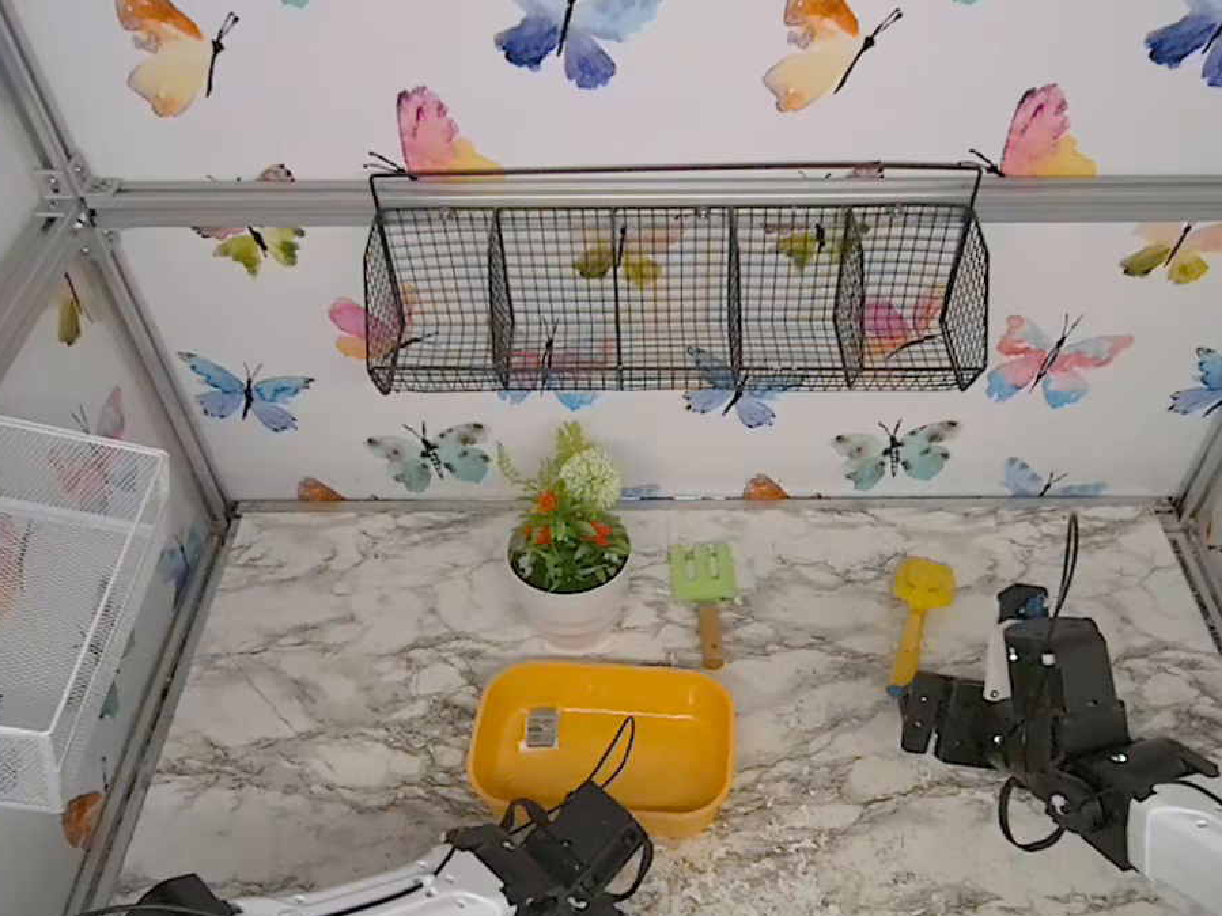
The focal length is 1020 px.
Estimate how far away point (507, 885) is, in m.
0.624
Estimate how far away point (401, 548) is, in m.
1.201
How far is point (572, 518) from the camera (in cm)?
99.7
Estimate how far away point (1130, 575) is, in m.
1.172
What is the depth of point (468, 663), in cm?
109.2
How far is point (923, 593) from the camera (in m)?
1.118
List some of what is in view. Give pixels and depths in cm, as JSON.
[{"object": "green toy rake", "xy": [708, 578], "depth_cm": 116.5}]
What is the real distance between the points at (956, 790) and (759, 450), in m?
0.459
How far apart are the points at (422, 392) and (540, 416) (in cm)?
21.4
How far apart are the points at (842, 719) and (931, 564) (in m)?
0.246
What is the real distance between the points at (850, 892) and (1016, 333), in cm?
61.4
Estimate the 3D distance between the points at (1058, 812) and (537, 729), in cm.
52.4
